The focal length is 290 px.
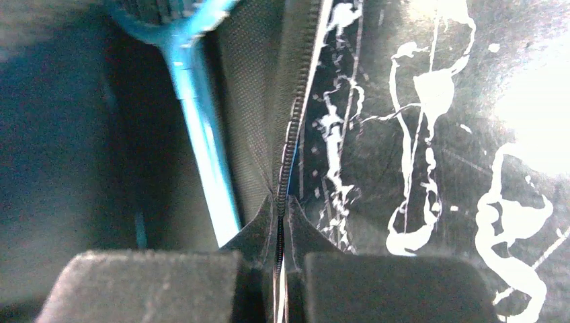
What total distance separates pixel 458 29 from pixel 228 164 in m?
0.13

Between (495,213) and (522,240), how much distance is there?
0.58 inches

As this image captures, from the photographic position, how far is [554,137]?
10.0cm

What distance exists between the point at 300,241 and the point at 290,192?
8.7 cm

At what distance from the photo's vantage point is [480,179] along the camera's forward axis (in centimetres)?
11.7

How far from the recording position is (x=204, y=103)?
157mm

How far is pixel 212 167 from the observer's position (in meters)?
0.17

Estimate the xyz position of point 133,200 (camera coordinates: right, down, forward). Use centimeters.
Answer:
(-10.6, 2.5, 20.1)

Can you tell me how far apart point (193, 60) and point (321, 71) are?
66mm

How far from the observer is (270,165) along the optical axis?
143mm

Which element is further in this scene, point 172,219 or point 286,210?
point 172,219

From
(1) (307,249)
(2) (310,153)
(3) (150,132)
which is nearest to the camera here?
(1) (307,249)

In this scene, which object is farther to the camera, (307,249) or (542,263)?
(542,263)

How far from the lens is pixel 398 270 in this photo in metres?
0.03

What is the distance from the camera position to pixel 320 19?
11.1cm

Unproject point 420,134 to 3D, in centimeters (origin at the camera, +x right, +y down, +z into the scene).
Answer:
(5.7, -1.3, 12.3)

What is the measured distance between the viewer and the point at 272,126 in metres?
0.14
